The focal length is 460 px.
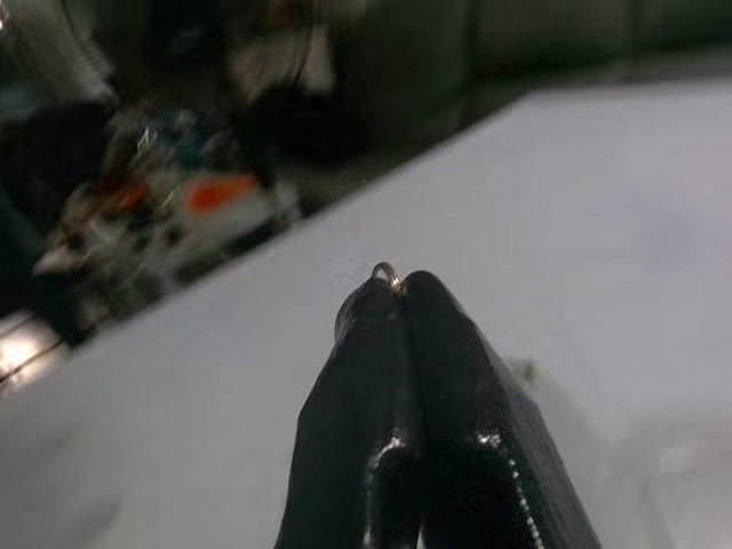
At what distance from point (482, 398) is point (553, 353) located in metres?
0.181

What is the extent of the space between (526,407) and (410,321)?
2.2 cm

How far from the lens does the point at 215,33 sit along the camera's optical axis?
878 millimetres

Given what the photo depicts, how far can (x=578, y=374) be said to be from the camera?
20.9 cm

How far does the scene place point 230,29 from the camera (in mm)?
875

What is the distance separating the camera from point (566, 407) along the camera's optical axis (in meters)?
0.194

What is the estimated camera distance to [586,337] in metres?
0.229

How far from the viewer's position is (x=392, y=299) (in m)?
0.083

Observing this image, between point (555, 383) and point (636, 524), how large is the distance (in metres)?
0.067

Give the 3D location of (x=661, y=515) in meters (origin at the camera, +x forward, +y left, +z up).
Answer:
(0.149, -0.095, -0.079)

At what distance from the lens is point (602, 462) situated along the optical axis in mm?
169

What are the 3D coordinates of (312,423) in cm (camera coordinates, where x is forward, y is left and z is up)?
(6.3, 0.7, -2.1)

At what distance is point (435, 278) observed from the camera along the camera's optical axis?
0.316ft

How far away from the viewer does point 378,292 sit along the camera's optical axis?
0.279 ft

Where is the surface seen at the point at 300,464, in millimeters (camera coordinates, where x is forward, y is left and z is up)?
(61, 8, -26)

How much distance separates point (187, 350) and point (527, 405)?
0.257 metres

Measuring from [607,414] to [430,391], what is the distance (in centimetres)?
15.7
